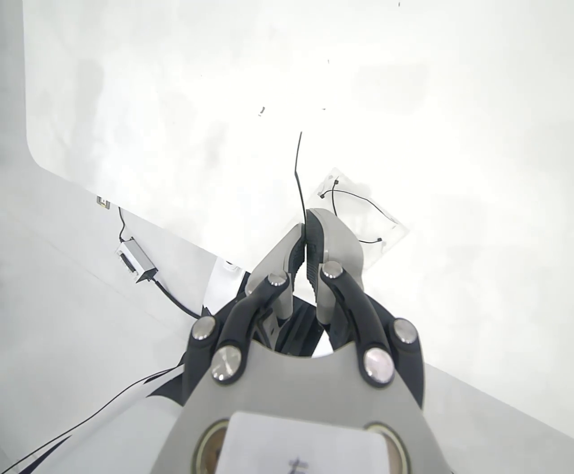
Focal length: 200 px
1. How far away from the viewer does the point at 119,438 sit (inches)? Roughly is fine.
9 in
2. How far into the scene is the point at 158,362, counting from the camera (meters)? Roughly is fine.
1.45 m
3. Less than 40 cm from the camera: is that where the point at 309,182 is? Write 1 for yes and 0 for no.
1
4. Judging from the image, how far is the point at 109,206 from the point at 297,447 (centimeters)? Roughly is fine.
184 cm
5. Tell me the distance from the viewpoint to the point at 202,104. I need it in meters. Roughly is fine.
0.27 m
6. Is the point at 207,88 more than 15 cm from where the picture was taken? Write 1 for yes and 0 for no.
1
